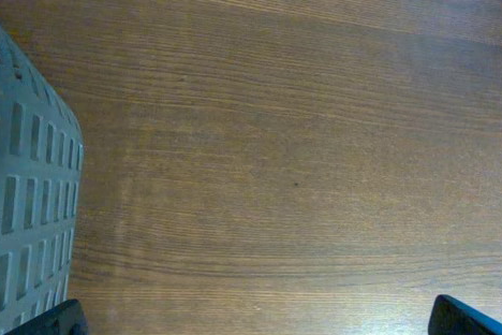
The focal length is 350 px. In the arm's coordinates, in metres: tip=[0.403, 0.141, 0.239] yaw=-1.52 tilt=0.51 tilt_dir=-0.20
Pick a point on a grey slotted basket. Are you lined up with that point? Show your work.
Grey slotted basket: at (0, 143)
Spot straight below the gripper: (224, 238)
Offset right in the picture ≈ -0.104 m
Offset up in the picture ≈ 0.056 m
Picture right, in the arm's axes = (cos(yaw), sin(yaw)) = (cos(-1.52), sin(-1.52)) = (0.051, -0.999)
Picture up, in the arm's axes = (-sin(yaw), cos(yaw)) = (0.999, 0.051)
Move = offset right · picture right + offset up · picture up = -0.104 · (0.051, -0.999) + 0.056 · (0.999, 0.051) = (0.051, 0.107) m
Goal = tip + move = (0.403, 0.141) + (0.051, 0.107) = (0.454, 0.248) m
Length of the move = √(0.051² + 0.107²) = 0.119 m
Lined up (within 0.02 m)? 0.119 ≥ 0.02, so no
